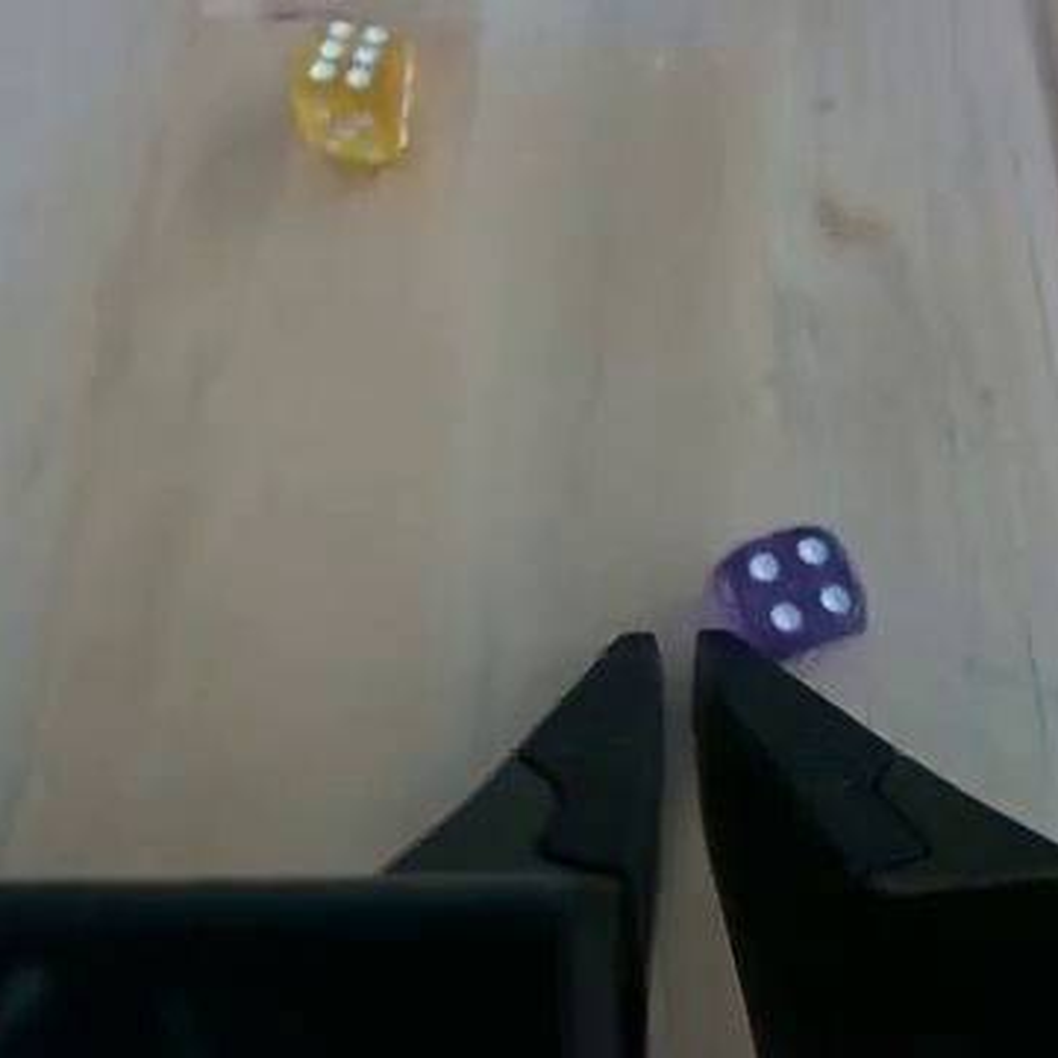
depth from camera for the purple die
A: 0.20 m B: 0.11 m
Answer: B: 0.11 m
Is the breadth of the purple die smaller than 0.03 m?
A: No B: Yes
Answer: B: Yes
